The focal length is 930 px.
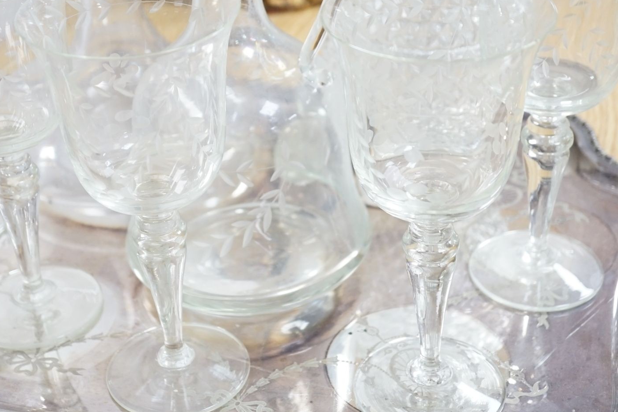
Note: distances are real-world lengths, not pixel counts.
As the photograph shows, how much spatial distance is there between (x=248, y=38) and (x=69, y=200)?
7.6 inches

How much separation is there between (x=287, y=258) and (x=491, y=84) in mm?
224

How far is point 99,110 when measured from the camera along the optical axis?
1.48 feet

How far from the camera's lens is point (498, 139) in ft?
1.47

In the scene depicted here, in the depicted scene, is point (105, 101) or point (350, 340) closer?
point (105, 101)

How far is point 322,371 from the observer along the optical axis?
539 mm

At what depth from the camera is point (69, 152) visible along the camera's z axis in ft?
1.57

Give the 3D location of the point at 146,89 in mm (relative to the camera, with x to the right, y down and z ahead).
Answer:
(-79, -57, 446)

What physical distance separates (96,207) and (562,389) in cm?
35

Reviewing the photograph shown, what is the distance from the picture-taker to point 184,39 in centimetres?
51

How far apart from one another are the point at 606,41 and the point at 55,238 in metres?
0.39

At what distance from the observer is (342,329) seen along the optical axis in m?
0.57

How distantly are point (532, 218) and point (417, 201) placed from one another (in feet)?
0.69

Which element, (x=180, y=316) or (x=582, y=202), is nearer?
(x=180, y=316)

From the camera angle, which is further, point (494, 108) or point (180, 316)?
point (180, 316)

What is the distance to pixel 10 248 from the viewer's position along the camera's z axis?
658 millimetres

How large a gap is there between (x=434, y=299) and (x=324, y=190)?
0.53 feet

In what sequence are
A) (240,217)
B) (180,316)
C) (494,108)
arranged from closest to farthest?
(494,108), (180,316), (240,217)

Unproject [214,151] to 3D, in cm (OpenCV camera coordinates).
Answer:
(-5, -3, 48)

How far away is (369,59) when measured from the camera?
1.37ft

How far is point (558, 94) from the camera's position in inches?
21.8

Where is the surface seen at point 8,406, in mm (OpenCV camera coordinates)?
(-168, 112, 516)

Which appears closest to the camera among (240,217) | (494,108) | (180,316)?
(494,108)
